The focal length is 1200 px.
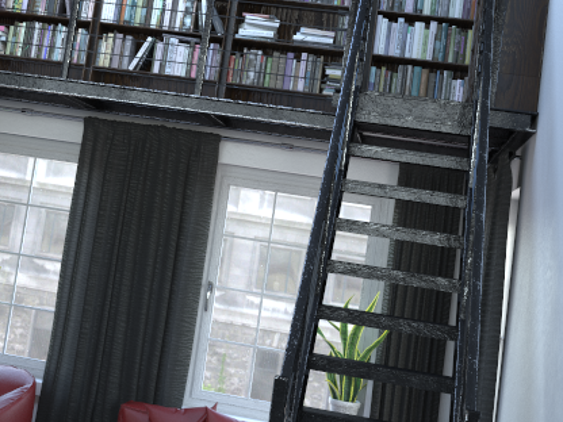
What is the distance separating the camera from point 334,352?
7796 millimetres

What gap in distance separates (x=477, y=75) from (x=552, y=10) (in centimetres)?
46

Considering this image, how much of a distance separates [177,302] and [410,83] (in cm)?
204

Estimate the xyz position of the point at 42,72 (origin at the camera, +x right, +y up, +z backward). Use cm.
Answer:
(-164, 94, -810)

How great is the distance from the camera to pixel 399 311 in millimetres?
7723

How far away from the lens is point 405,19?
780 cm

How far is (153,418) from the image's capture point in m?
7.40

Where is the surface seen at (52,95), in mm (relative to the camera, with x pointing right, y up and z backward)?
(-1558, 777, -8048)

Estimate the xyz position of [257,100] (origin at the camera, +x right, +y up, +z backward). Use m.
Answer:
(-0.15, 0.73, -7.95)

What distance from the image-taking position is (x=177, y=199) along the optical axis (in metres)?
7.86

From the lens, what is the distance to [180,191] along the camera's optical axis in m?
7.86

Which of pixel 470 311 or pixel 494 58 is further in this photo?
pixel 494 58

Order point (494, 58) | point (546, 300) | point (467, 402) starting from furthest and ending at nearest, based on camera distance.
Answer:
point (494, 58) → point (546, 300) → point (467, 402)

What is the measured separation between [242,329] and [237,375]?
0.97 feet

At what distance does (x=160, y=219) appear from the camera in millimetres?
7890

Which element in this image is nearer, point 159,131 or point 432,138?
point 432,138

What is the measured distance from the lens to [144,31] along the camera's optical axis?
7921 millimetres

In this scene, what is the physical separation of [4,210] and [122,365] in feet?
4.51

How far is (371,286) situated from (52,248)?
216cm

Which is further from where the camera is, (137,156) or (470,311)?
(137,156)

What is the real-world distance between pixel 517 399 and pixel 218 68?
3.26 m

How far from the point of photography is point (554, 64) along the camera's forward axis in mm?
5287

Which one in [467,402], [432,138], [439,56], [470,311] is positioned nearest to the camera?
[467,402]
